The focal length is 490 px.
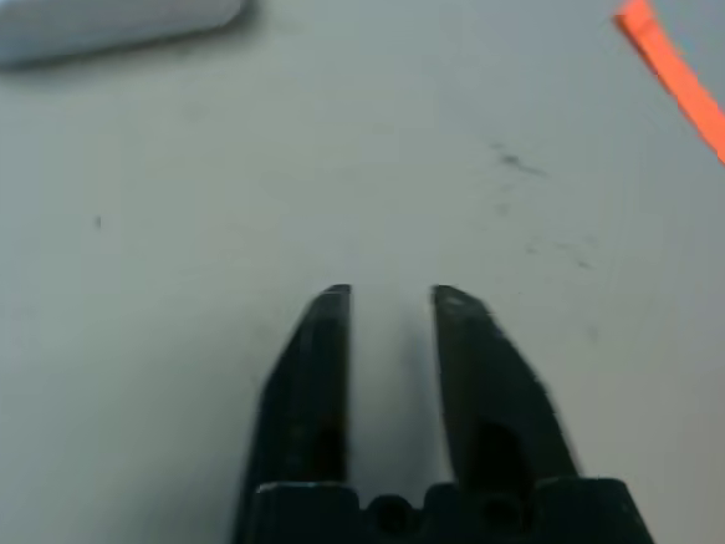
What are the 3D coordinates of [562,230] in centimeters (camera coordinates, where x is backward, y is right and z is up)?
(-20.2, 8.2, 1.7)

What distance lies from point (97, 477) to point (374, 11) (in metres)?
0.18

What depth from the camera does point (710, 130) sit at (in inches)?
10.39

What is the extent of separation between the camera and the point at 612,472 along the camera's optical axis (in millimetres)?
179

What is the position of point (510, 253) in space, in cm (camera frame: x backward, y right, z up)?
(-18.8, 5.6, 0.7)

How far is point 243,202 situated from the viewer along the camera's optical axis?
0.489 feet

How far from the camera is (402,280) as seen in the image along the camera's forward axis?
165 millimetres

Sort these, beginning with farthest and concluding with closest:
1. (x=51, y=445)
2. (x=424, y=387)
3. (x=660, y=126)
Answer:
1. (x=660, y=126)
2. (x=424, y=387)
3. (x=51, y=445)

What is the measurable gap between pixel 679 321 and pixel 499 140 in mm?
113

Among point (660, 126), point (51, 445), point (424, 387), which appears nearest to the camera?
point (51, 445)

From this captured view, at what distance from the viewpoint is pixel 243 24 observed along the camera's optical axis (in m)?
0.17

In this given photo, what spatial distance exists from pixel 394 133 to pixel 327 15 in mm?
52

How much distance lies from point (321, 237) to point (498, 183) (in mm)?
80

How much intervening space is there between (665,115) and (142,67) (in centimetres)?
24.8

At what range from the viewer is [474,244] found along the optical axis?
0.18 m

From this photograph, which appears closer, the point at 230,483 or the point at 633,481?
the point at 230,483

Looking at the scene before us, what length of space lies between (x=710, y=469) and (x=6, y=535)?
0.24 metres

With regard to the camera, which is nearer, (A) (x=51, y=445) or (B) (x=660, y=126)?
(A) (x=51, y=445)

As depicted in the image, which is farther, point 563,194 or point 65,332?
point 563,194

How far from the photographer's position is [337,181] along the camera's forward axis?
165mm

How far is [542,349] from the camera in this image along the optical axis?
0.18m

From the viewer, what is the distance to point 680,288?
0.22 meters

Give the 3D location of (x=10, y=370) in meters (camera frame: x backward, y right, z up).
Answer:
(-0.113, -0.083, -0.023)
